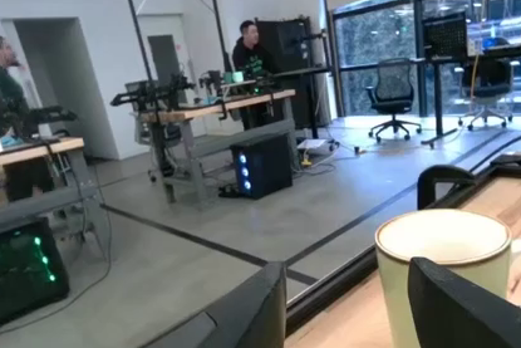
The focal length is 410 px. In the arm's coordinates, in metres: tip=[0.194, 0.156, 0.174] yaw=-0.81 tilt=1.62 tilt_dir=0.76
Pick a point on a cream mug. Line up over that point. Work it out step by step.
Cream mug: at (461, 239)
Where the gripper would land: below the picture
Error right in the picture: about 0.089 m
Error up in the picture: about 0.164 m
Picture right, in the arm's axes = (cos(yaw), sin(yaw)) = (cos(-0.81), sin(-0.81)) = (0.689, -0.724)
Picture up, in the arm's axes = (-sin(yaw), cos(yaw)) = (0.724, 0.689)
Move = error right * picture right + error up * picture up = 0.089 * (0.689, -0.724) + 0.164 * (0.724, 0.689) = (0.180, 0.049) m
Goal = tip + move = (0.194, 0.156) + (0.180, 0.049) = (0.374, 0.205) m
Distance to move = sqrt(0.180^2 + 0.049^2) = 0.187 m
Lined up before the move (within 0.02 m)? 0.187 >= 0.02, so no
